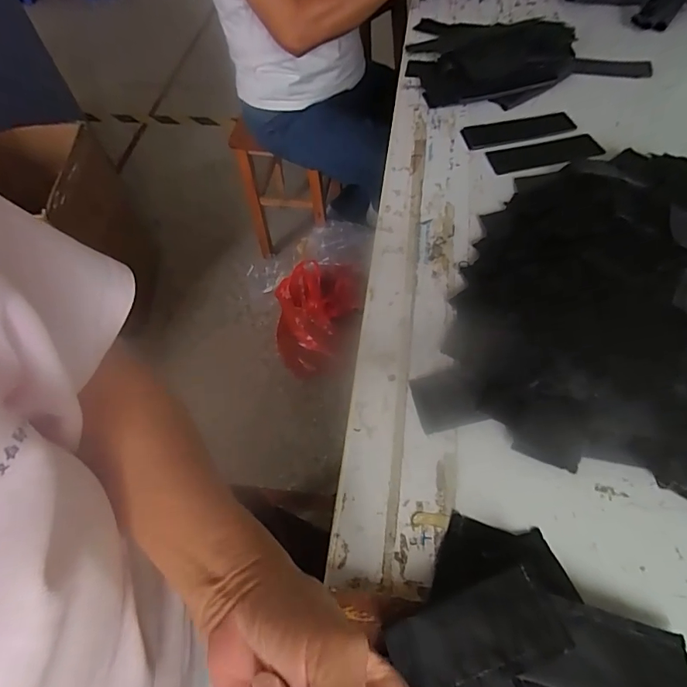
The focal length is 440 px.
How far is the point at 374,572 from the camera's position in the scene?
13.48 inches

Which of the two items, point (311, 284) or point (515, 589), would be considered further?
point (311, 284)

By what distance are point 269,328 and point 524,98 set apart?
93.9 cm

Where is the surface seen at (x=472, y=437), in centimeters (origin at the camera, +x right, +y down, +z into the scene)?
(11.4, 8.3, 39.0)

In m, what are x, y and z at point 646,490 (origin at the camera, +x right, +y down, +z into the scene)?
(0.250, 0.121, 0.362)

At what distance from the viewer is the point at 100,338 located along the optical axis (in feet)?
0.865

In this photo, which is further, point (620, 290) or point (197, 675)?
point (620, 290)

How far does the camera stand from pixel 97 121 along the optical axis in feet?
7.097

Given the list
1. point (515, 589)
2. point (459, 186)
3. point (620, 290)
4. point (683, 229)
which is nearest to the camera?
point (515, 589)

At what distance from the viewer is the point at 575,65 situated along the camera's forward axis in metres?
0.671

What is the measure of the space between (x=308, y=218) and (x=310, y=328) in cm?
58.5

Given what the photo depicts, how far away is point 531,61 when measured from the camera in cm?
65.6

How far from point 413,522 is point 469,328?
0.623 ft

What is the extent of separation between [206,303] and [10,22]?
3.084 ft

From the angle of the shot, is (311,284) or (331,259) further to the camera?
(331,259)

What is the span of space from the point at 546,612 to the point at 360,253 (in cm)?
101.7

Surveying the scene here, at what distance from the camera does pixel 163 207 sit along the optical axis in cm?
175.7

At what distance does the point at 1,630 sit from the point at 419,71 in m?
0.825

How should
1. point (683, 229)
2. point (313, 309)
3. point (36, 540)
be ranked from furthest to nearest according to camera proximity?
point (313, 309), point (683, 229), point (36, 540)

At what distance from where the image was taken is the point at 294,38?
793mm

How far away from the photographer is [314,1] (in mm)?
758

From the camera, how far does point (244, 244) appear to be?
1.528 m

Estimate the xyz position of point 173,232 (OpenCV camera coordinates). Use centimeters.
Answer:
(-66.7, -43.4, 172.1)
